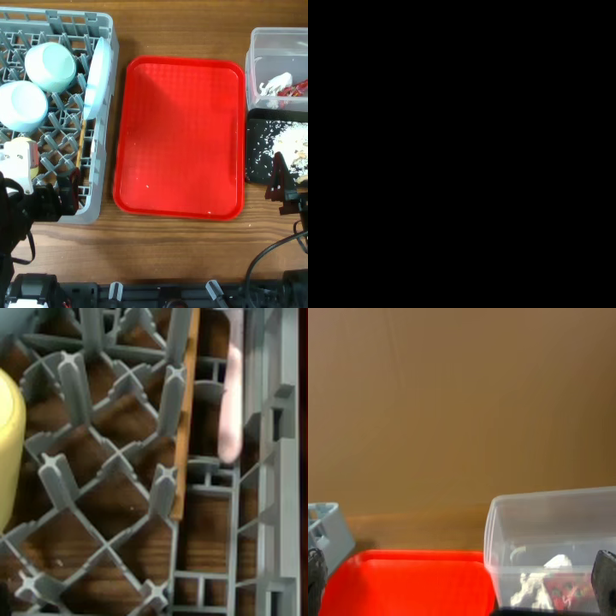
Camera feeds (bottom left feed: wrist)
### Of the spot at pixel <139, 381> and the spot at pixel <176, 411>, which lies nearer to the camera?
spot at pixel <176, 411>

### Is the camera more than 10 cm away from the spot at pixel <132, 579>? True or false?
true

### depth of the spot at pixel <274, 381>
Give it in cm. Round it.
28

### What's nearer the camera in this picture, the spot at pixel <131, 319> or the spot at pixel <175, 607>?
spot at pixel <175, 607>

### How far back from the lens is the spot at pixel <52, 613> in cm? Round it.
31

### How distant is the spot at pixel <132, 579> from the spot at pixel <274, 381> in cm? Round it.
14

